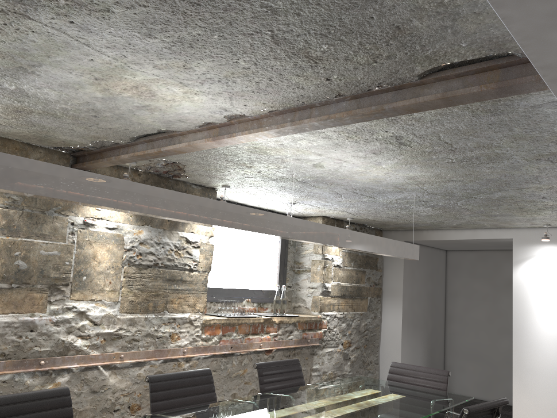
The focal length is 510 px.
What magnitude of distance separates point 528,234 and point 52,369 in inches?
188

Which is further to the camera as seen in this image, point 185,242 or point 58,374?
point 185,242

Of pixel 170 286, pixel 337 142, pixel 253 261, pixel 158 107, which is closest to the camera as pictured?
pixel 158 107

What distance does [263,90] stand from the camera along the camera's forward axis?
2.04 meters

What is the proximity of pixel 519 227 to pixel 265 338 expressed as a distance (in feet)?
9.93

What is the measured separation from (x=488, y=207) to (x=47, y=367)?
362cm

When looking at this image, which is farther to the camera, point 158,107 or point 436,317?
point 436,317

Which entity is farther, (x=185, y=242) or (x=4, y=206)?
(x=185, y=242)

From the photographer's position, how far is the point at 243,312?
15.3 ft

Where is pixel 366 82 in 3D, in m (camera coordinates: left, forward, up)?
(-0.33, 1.89, 0.47)

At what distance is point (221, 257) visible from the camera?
490cm

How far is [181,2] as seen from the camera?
1.42m

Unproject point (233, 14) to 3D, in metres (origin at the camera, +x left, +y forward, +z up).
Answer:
(0.13, 1.47, 0.56)

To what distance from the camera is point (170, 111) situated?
2.38 metres

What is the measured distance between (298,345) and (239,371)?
82 centimetres

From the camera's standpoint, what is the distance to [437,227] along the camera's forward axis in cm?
600

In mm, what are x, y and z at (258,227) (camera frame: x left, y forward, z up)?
(96, 2466, -89)

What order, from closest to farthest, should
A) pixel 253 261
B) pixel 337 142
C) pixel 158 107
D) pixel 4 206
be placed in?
pixel 158 107, pixel 337 142, pixel 4 206, pixel 253 261

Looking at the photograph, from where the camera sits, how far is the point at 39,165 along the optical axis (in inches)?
65.6

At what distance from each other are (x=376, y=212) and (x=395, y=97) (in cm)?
325

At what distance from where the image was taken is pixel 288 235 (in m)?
2.64

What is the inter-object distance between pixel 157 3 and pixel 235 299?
12.5 feet

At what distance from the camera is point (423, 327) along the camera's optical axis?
22.1 feet
